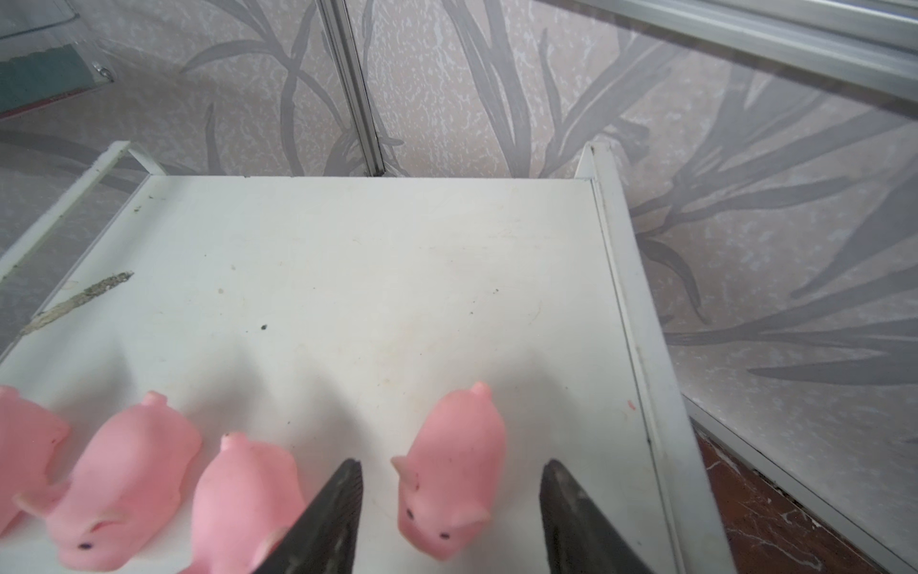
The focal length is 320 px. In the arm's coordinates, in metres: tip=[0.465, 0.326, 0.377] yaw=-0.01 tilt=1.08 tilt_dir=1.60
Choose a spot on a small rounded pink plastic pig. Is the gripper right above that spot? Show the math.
Small rounded pink plastic pig: pixel (116, 501)
Going straight down, the gripper lands at: (448, 485)
Offset right in the image ≈ -0.100 m
Offset up in the image ≈ -0.005 m
Image right, in the arm's axes = (cos(yaw), sin(yaw)) = (cos(-0.01), sin(-0.01)) = (1.000, -0.010)
Image up, in the arm's axes = (-sin(yaw), cos(yaw)) = (0.010, 1.000)
Move = offset right * image right + offset up * image up = -0.100 * (1.000, -0.010) + (-0.005) * (0.010, 1.000) = (-0.100, -0.004) m
New position = tip + move = (0.465, 0.326) + (-0.100, -0.004) = (0.365, 0.322) m
Length of the move = sqrt((-0.100)^2 + (-0.004)^2) = 0.100 m
Lined up (within 0.02 m)? 0.100 >= 0.02, so no
